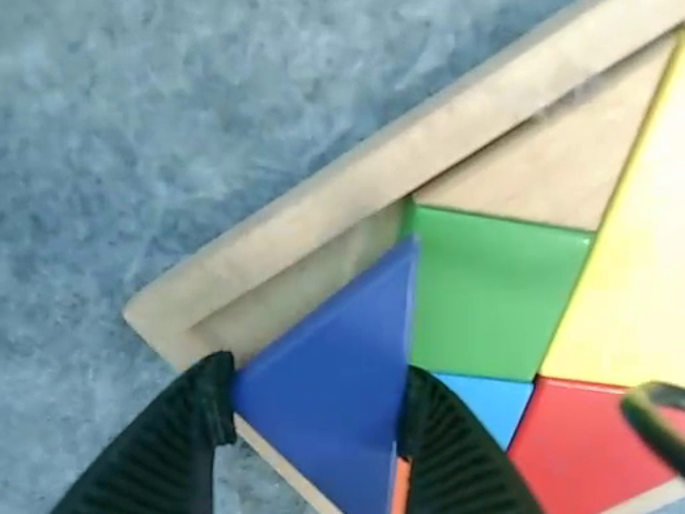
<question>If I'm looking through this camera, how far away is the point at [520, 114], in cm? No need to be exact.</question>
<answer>10 cm</answer>
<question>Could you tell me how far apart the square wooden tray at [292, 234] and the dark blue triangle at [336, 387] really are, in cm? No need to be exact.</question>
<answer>3 cm</answer>
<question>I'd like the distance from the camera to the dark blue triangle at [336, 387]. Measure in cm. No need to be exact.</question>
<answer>11 cm</answer>
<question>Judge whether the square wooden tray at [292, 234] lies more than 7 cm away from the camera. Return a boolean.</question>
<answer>true</answer>
